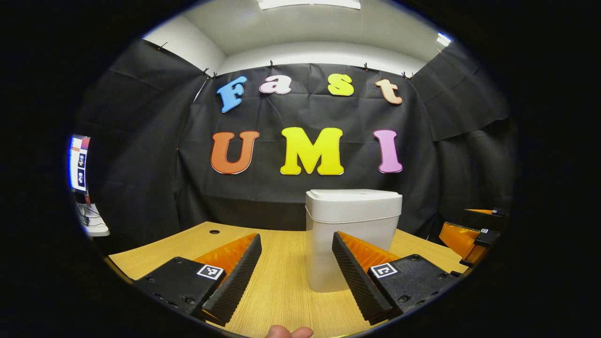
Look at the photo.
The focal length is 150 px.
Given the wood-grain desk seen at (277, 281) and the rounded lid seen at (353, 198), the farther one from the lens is the wood-grain desk.
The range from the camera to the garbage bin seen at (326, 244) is 0.23 meters.
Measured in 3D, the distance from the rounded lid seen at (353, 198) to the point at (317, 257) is 0.14 meters.
